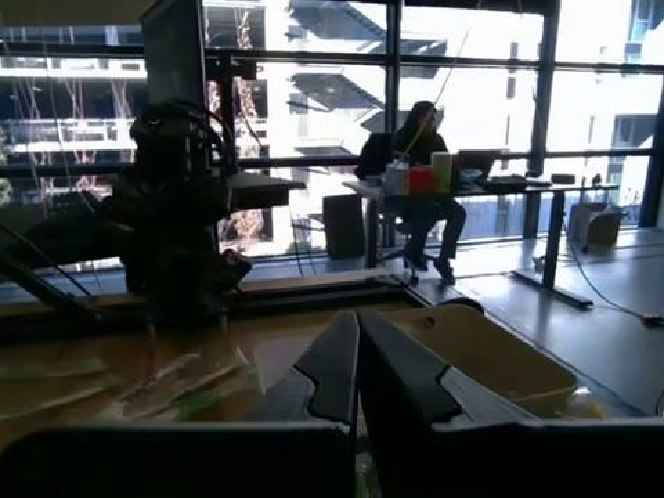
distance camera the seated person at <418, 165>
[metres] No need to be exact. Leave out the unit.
2.5

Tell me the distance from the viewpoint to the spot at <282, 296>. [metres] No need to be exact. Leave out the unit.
0.8

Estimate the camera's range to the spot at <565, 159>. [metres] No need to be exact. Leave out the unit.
4.2

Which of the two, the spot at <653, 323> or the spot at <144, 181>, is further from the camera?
spot at <653, 323>

